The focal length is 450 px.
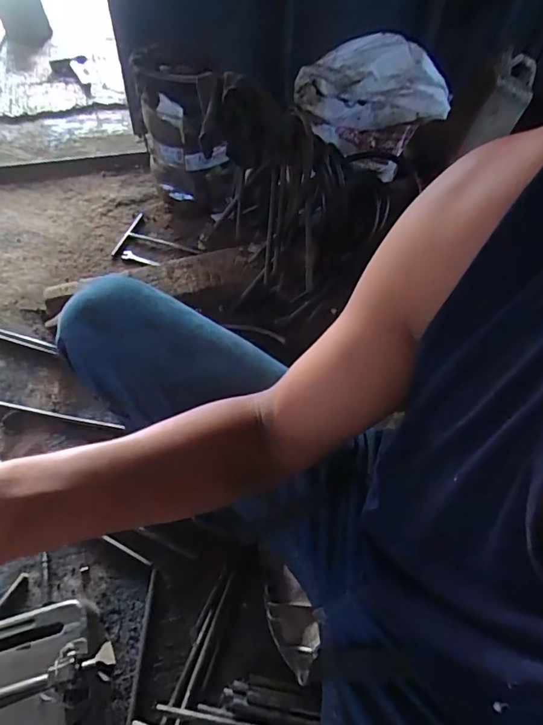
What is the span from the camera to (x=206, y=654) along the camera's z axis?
66.3 cm

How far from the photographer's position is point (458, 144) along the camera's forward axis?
1230 millimetres

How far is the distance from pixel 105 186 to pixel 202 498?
1.188 metres

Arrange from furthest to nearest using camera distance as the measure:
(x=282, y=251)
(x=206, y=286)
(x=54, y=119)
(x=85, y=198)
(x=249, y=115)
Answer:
(x=54, y=119), (x=85, y=198), (x=206, y=286), (x=282, y=251), (x=249, y=115)

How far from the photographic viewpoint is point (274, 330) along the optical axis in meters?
1.038

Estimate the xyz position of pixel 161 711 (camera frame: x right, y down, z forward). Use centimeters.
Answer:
(-15.2, 48.2, 62.5)

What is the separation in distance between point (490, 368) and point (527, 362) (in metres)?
0.019

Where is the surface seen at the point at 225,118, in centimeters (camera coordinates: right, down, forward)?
(-7.2, -38.7, 72.0)

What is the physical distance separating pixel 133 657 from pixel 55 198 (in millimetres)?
1160

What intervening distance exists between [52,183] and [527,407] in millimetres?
1441

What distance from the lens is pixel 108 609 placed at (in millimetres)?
702

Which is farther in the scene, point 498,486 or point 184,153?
point 184,153

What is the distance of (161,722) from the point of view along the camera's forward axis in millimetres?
620

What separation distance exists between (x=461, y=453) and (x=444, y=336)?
0.217ft

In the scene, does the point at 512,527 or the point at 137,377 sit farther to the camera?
the point at 137,377

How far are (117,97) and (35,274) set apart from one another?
0.935 metres

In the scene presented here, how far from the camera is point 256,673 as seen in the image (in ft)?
2.169

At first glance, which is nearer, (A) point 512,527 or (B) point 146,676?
(A) point 512,527

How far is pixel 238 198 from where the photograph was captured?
40.66 inches

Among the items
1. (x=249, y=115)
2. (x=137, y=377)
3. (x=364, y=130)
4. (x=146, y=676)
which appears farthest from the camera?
(x=364, y=130)

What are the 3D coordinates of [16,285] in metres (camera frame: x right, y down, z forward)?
(-0.603, -0.182, 1.069)

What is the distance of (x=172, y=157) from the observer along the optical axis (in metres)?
1.095

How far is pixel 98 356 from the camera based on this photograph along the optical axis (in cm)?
42.9
